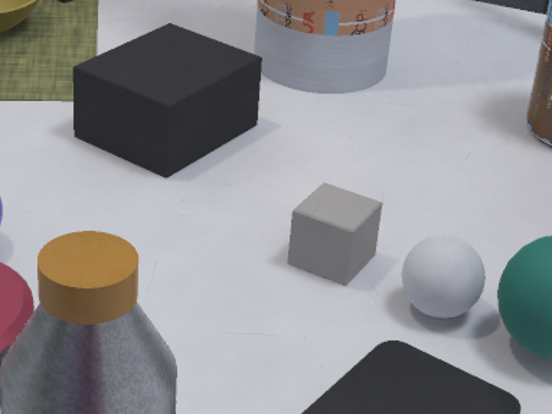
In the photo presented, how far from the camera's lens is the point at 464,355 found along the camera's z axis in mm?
563

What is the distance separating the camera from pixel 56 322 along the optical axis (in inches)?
14.31

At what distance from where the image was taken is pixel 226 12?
877mm

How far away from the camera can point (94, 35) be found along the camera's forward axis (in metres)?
0.827

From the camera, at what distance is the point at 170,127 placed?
660mm

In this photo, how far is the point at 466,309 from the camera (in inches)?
22.57
